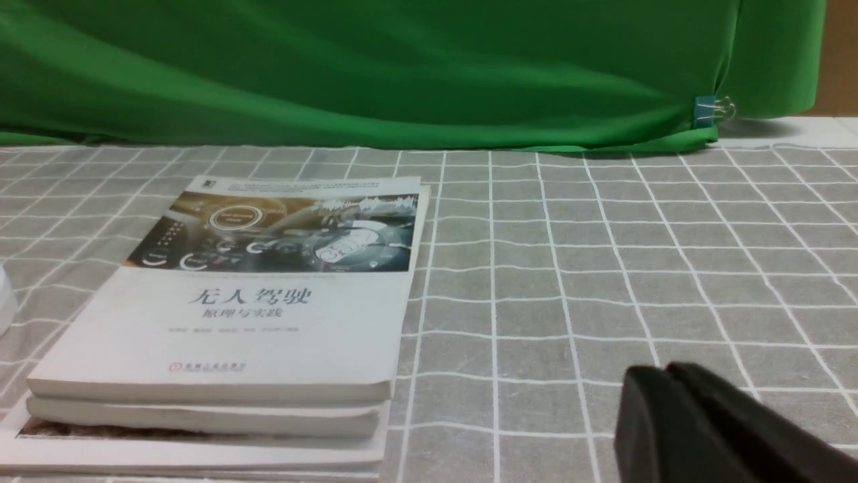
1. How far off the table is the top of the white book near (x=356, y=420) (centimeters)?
2.3
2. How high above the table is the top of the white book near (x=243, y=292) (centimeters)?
3.9
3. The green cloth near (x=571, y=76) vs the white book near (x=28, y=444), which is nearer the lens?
white book
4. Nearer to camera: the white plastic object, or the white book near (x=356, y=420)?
white book
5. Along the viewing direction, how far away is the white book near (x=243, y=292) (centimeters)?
38.5
